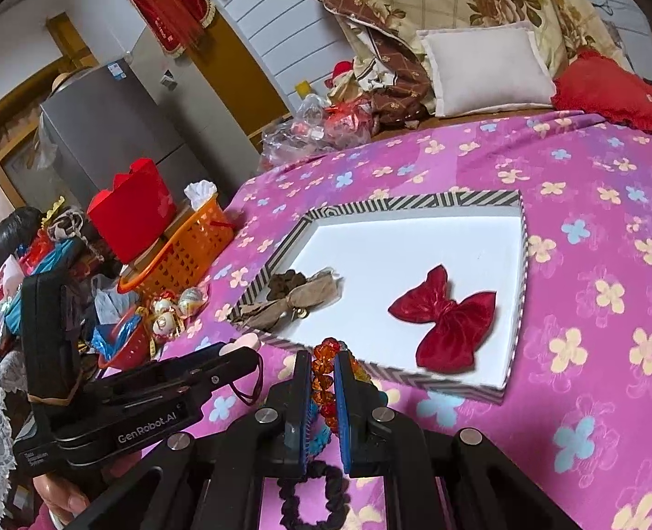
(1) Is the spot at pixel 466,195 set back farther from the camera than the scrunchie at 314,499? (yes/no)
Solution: Yes
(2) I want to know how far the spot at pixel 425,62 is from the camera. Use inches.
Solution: 29.3 inches
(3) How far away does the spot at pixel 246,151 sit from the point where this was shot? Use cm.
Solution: 150.6 centimetres
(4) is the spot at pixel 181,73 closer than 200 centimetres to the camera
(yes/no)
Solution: Yes
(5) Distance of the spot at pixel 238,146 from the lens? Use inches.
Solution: 58.9 inches
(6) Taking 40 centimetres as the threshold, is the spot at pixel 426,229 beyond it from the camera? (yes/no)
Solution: No
